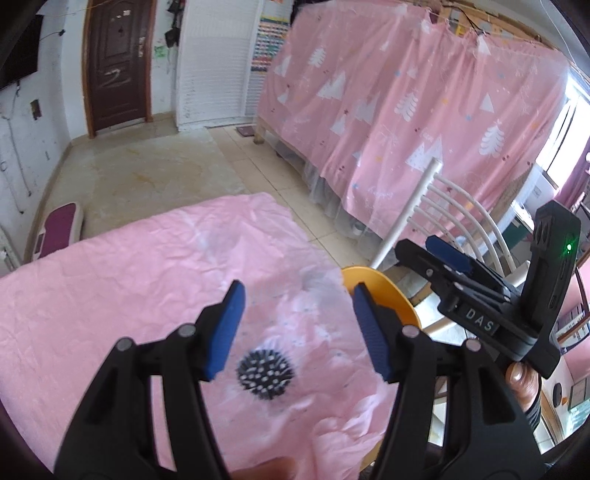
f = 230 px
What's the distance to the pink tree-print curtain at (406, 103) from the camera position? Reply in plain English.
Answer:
From the look of it, the pink tree-print curtain at (406, 103) is 38.2 inches from the camera.
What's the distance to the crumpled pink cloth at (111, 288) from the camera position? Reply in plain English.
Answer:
From the look of it, the crumpled pink cloth at (111, 288) is 7.4 inches from the camera.
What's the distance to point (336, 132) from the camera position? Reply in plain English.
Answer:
From the look of it, point (336, 132) is 51.4 inches from the camera.
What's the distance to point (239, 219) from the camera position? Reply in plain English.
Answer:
From the look of it, point (239, 219) is 11.5 inches from the camera.
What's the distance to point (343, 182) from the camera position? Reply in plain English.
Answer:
From the look of it, point (343, 182) is 50.9 inches from the camera.
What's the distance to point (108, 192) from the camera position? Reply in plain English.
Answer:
From the look of it, point (108, 192) is 49.0 inches from the camera.
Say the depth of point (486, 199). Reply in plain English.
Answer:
The camera sees point (486, 199) at a depth of 29.7 inches.
